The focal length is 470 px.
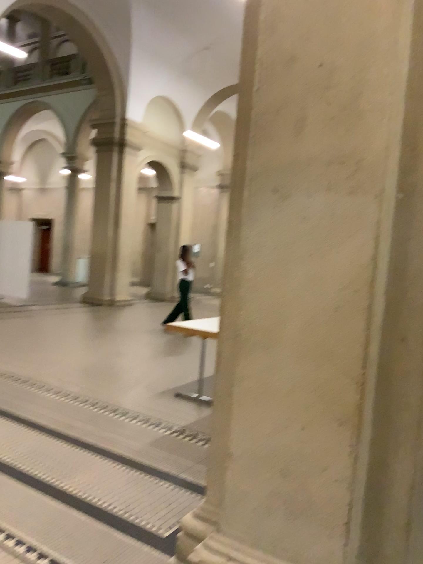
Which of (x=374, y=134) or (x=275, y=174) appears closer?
(x=374, y=134)

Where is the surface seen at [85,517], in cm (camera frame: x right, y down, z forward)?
(-68, 128, 253)

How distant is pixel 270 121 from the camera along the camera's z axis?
6.21 ft

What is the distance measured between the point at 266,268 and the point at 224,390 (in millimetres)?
582

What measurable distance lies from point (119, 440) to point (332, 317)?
2434 mm

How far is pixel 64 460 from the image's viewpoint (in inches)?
126

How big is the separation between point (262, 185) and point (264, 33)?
62cm

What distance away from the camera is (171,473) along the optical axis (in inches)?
122

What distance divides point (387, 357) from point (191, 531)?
1.24 metres

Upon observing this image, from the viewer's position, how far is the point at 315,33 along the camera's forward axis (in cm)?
179

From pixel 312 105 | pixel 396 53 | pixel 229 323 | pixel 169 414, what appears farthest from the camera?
pixel 169 414

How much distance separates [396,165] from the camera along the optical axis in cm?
179

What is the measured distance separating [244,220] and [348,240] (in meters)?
0.45

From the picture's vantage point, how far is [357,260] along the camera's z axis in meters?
1.72

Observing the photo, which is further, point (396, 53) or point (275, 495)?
point (275, 495)

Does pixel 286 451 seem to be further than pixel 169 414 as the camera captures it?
No

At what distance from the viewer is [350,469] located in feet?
5.71

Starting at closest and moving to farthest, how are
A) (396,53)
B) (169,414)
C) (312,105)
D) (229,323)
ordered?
(396,53)
(312,105)
(229,323)
(169,414)

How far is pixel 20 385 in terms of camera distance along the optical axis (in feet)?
15.4

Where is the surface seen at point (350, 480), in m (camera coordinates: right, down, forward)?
(0.51, 0.74, 1.74)

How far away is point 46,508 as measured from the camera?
8.50 ft

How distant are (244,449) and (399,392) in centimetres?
66

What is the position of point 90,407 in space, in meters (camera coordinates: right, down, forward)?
(-1.11, 1.16, 4.29)
